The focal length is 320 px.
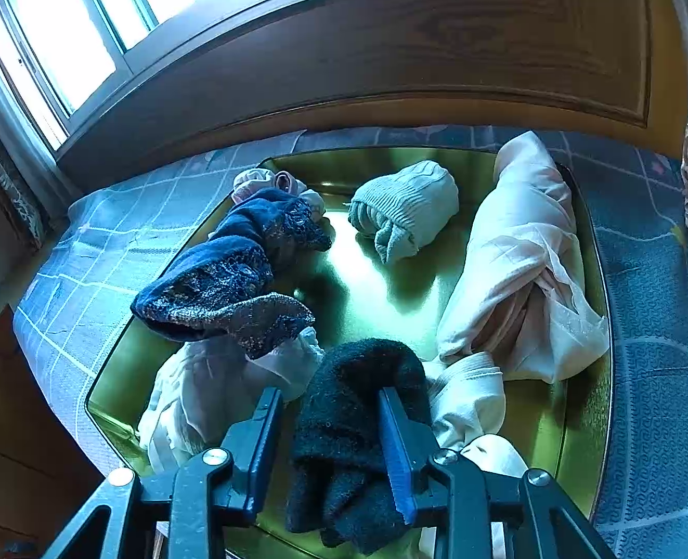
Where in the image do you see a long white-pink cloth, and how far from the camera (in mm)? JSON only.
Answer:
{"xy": [523, 261], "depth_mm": 137}

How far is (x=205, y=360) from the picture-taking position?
13.9 centimetres

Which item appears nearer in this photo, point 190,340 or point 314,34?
point 190,340

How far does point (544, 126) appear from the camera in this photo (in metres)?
0.285

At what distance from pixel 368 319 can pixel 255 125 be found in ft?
1.282

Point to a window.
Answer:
(70,27)

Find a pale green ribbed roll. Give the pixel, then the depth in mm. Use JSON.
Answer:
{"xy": [409, 204], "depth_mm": 201}

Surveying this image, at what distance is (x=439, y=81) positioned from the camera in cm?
30.1

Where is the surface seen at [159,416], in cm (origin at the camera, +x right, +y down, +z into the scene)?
(-9.6, 7.0, 13.5)

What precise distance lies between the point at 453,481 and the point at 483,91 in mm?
370

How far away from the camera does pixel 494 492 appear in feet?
0.206

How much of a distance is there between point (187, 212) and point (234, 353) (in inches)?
12.13

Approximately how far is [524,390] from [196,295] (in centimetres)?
17.3

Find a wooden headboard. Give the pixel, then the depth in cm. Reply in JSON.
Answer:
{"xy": [383, 53], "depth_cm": 29.6}

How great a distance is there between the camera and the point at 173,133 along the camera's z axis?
1.662ft

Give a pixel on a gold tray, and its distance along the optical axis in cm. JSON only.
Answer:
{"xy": [372, 282], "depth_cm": 22.3}

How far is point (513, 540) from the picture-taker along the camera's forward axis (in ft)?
0.173

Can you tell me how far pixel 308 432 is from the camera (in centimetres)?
9.8

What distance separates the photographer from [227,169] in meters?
0.416

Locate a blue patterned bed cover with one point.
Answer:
(669, 365)

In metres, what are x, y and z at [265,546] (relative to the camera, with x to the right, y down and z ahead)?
(-0.037, 0.129, 0.111)

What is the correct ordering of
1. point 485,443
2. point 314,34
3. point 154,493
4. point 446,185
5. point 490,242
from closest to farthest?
point 154,493 → point 485,443 → point 490,242 → point 446,185 → point 314,34

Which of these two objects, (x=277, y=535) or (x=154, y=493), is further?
(x=277, y=535)
